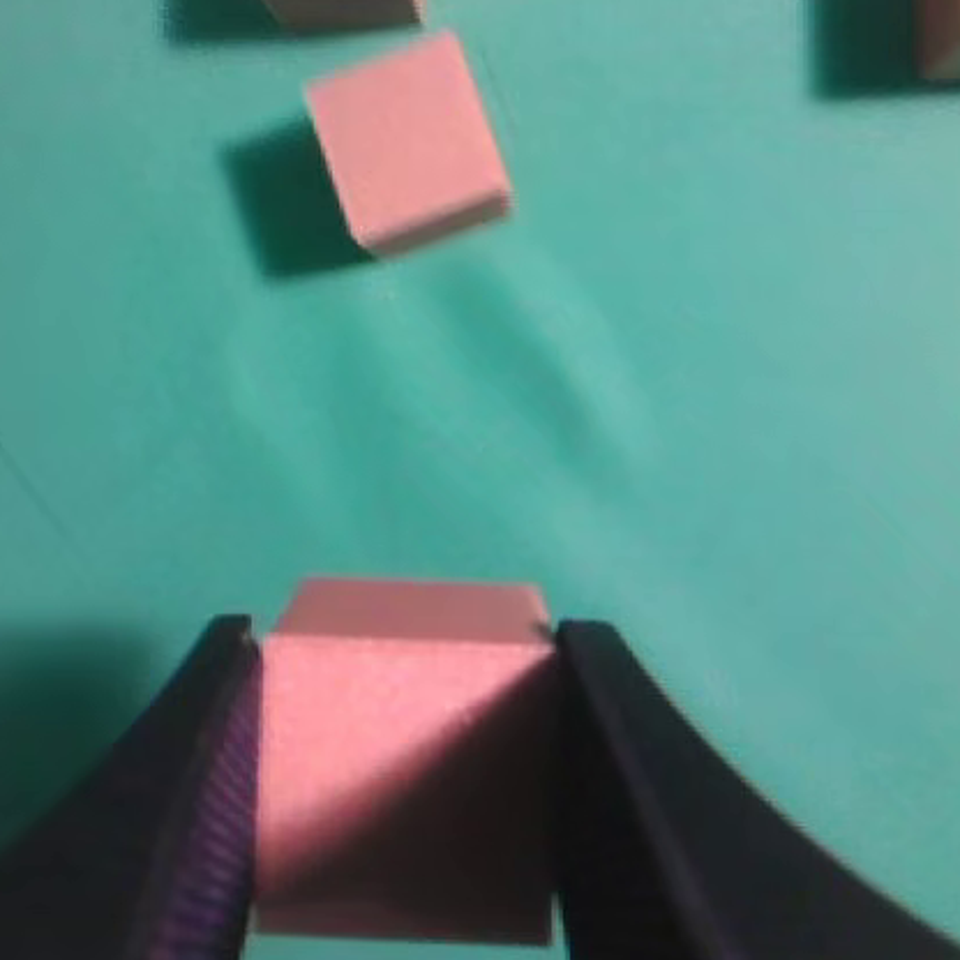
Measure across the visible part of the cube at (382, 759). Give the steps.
True size: about 2.8 cm
Opposite edges: (261, 756), (547, 764)
Size in the image = sqrt((547 - 261)^2 + (764 - 756)^2) = 286 px
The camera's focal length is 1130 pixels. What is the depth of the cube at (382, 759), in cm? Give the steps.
Depth = focal length * true size / size in the image = 1130 * 2.8 / 286 = 11.1 cm
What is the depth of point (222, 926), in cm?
9.9
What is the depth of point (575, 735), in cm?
10.7
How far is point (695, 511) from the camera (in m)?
0.231
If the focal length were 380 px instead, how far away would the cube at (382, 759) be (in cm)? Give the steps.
Depth = focal length * true size / size in the image = 380 * 2.8 / 286 = 3.7 cm
